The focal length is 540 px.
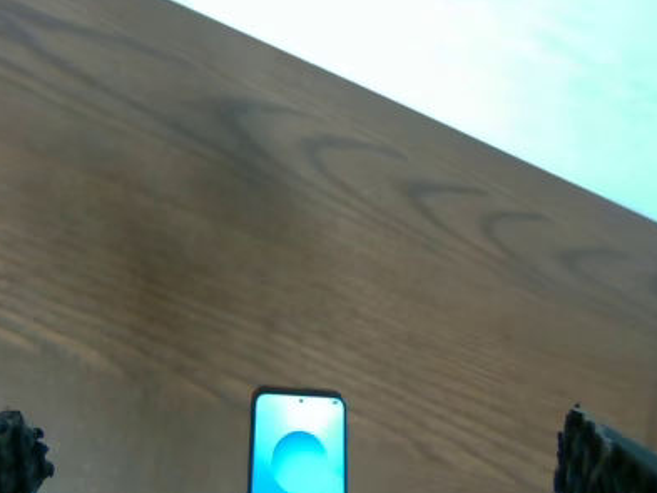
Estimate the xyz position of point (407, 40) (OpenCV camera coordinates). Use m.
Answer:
(0.073, -0.193, 0.518)

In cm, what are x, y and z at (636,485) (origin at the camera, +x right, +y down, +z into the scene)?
(4.2, 3.3, 7.5)

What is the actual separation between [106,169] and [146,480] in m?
0.24

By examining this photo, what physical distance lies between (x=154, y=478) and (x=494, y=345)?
0.32 metres

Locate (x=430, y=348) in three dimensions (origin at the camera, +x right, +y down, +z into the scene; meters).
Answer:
(0.091, 0.092, 0.490)

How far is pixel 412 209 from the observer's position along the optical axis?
541 millimetres

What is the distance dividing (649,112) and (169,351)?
50.5 centimetres

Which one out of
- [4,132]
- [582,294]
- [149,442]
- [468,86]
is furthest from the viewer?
[582,294]

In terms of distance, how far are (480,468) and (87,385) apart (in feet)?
1.07

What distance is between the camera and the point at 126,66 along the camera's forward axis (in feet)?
1.56

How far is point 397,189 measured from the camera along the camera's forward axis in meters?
0.54

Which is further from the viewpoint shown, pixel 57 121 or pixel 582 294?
pixel 582 294

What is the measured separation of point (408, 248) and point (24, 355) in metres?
0.34

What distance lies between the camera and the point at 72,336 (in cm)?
37.6

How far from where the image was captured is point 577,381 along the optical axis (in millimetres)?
543

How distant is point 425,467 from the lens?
0.45 meters

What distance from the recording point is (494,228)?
577 millimetres

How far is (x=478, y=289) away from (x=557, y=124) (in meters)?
0.20

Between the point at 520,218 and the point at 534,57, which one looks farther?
the point at 520,218

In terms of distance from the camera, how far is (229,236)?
453 mm

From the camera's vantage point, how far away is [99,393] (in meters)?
0.37

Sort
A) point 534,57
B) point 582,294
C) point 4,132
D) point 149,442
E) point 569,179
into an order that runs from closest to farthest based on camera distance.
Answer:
point 149,442
point 4,132
point 534,57
point 582,294
point 569,179

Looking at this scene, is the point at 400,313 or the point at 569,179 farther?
the point at 569,179
